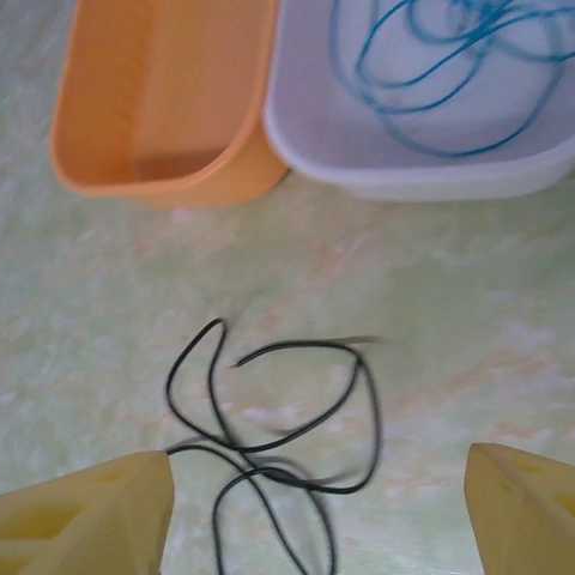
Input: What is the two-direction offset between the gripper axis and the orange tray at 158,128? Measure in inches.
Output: left by 4.5, up by 1.4
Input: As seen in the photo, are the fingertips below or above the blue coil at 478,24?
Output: Below
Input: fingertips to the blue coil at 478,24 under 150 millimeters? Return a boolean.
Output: False
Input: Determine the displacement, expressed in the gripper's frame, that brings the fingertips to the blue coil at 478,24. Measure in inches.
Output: right by 3.7, up by 3.9, forward by 9.0
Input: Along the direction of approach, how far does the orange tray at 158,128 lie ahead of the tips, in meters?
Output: 0.296
